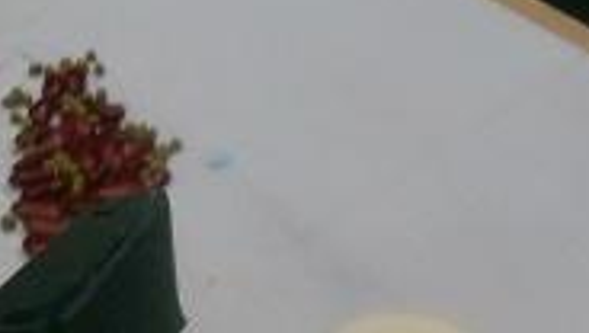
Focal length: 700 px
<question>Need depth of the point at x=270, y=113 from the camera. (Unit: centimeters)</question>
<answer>29.4</answer>
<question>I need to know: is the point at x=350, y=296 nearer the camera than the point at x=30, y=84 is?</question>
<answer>Yes.</answer>
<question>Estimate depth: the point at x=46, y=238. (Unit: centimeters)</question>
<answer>21.4</answer>
